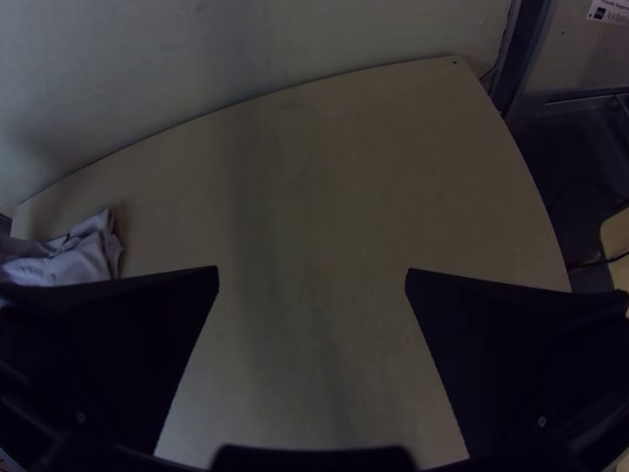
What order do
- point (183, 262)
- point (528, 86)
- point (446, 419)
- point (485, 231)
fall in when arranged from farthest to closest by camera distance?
point (528, 86), point (183, 262), point (485, 231), point (446, 419)

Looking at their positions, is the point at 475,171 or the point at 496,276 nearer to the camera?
the point at 496,276

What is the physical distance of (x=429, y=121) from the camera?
38.0 centimetres

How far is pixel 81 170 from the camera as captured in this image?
513 mm

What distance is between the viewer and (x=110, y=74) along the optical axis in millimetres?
349

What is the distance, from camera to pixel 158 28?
304mm

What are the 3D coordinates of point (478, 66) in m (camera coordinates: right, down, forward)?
(0.320, -0.316, 0.448)

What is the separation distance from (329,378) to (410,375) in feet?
0.296

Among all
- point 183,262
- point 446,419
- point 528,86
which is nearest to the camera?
point 446,419

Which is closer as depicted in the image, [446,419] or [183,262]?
[446,419]

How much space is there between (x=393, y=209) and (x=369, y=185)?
0.143 ft

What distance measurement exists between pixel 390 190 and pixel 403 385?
0.238 m

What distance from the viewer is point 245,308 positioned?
359mm

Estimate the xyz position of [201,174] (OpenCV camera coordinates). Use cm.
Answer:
(-17.3, -9.1, 43.0)

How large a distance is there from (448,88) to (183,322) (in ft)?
1.533

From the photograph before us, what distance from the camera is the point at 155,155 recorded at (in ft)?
1.528

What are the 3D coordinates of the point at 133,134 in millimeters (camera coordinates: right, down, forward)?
(-361, -191, 491)

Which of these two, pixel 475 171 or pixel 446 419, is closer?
pixel 446 419

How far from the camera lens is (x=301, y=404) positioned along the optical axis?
31.3 cm

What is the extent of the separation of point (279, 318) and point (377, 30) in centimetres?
43.0

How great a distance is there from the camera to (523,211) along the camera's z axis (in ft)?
1.049

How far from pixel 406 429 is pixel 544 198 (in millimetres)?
524

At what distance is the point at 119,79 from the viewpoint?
36.5 cm
